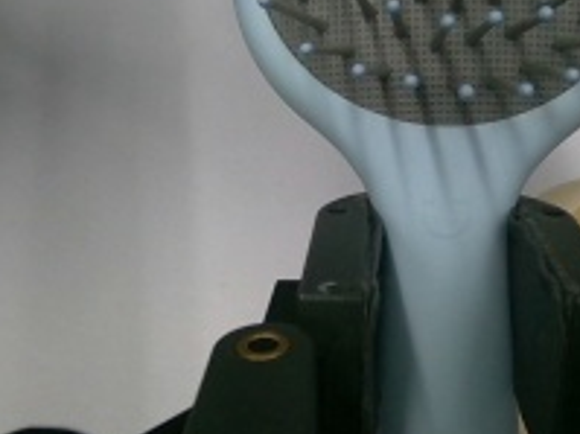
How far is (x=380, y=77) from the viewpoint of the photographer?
0.268 feet

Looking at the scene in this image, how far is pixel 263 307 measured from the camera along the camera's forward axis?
29.9cm

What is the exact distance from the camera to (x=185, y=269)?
30.4 cm

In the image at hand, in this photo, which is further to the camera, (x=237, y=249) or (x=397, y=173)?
(x=237, y=249)

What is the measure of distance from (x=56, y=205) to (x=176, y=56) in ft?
0.326

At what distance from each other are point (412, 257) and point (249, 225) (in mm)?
234

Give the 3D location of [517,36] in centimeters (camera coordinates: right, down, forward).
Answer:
(3.0, -2.3, 7.9)

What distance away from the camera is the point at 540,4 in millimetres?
78

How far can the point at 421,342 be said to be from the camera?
82mm

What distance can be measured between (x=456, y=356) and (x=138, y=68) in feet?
0.972

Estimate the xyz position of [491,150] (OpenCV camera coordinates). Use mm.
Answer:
(26, -9, 80)

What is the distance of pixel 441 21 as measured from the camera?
0.079m

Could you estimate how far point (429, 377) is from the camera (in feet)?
0.265

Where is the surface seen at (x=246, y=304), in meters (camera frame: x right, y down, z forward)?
(-0.019, 0.040, 0.299)

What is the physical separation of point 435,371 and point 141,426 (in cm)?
22.3

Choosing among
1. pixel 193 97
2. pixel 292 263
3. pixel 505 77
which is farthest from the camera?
pixel 193 97

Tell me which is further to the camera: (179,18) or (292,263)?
(179,18)

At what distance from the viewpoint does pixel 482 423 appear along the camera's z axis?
7.8 cm

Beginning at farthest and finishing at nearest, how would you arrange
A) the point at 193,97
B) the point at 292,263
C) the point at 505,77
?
the point at 193,97, the point at 292,263, the point at 505,77

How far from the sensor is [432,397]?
80 millimetres

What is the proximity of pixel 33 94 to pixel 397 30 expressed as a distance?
0.289 m

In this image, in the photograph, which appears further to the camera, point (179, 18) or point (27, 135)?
point (179, 18)

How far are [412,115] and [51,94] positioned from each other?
288 mm
